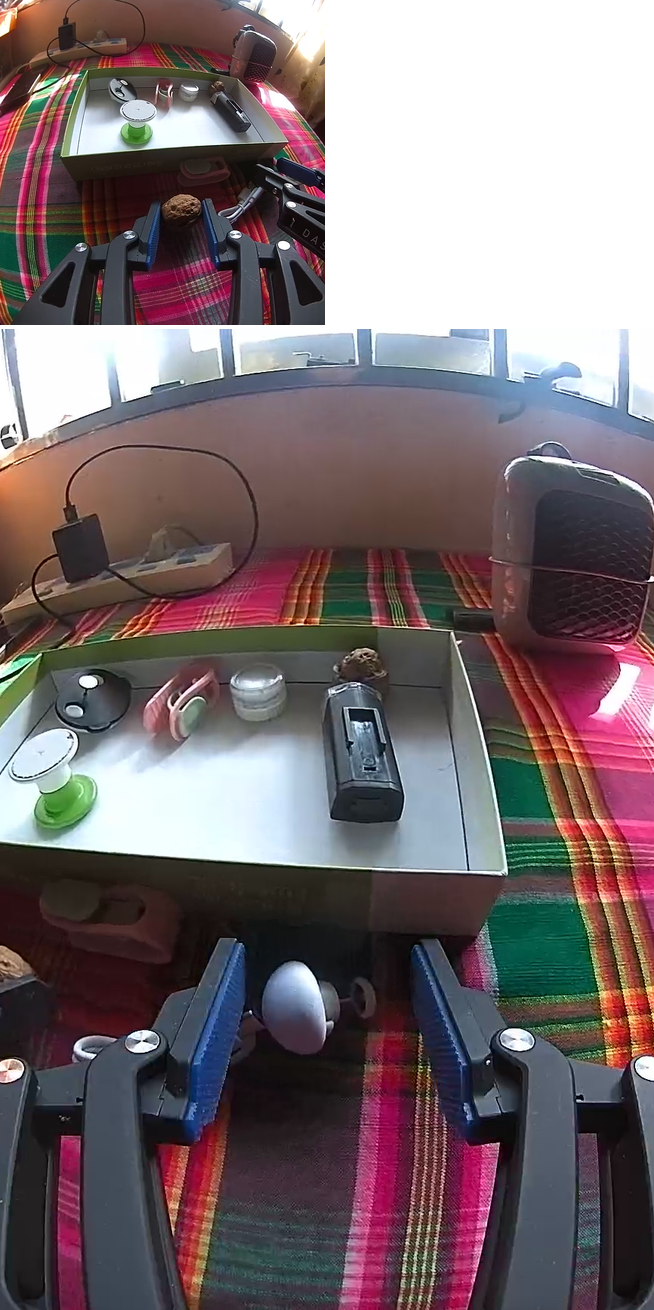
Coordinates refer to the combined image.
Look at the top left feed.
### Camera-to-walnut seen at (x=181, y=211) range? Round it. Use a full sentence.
The range from the camera to the walnut seen at (x=181, y=211) is 0.10 m.

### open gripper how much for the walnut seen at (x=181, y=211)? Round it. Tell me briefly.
The walnut seen at (x=181, y=211) has a width of 0.03 m.

